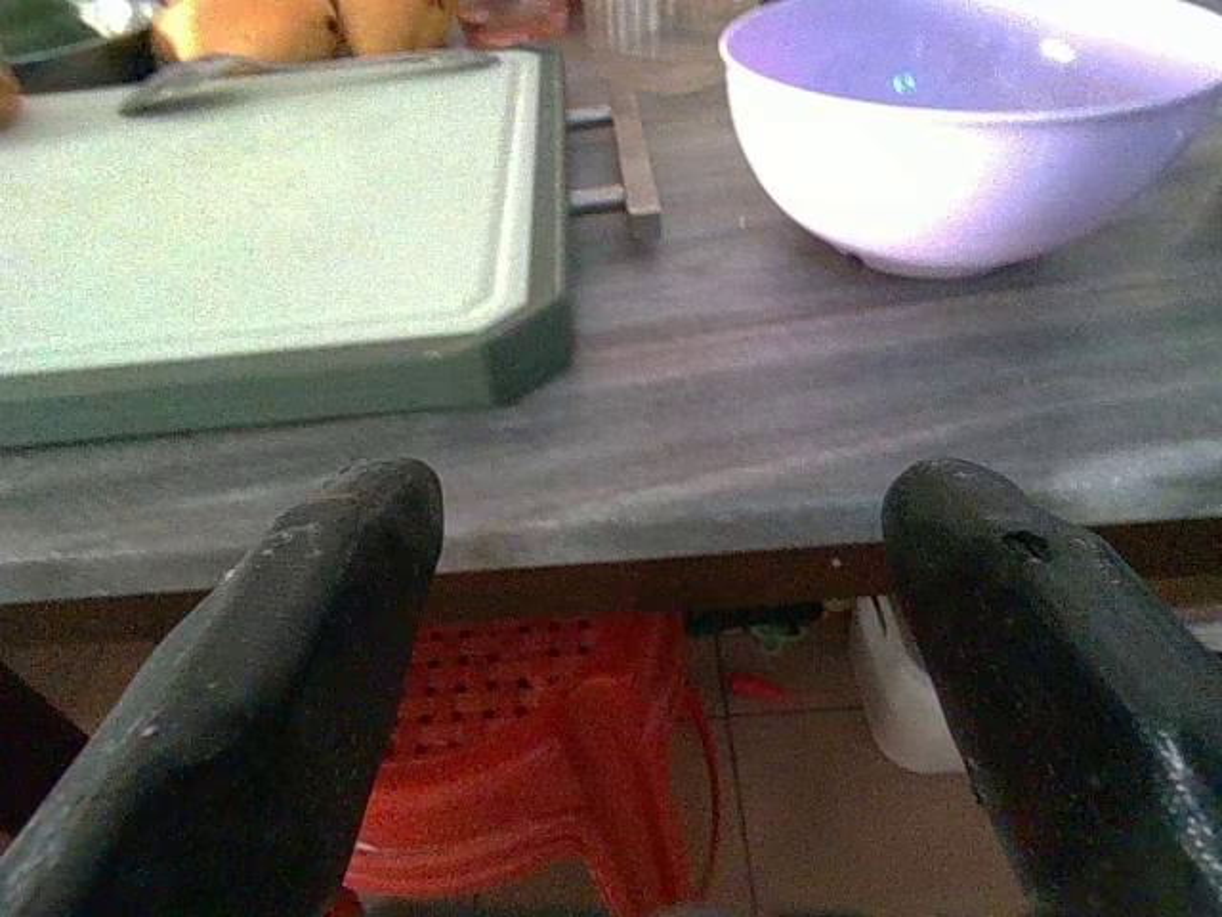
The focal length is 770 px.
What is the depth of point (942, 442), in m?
0.18
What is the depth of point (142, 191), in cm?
29.0
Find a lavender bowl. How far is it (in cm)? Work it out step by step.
Pixel: (963, 125)
Opposite edges: (737, 139), (1190, 139)
Size in pixels = 1190 − 737 = 453 px
Physical size ≈ 11.3 cm
Depth = focal length × physical size ÷ size in pixels = 770 × 11.3 ÷ 453 = 19.2 cm
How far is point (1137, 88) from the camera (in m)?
0.23
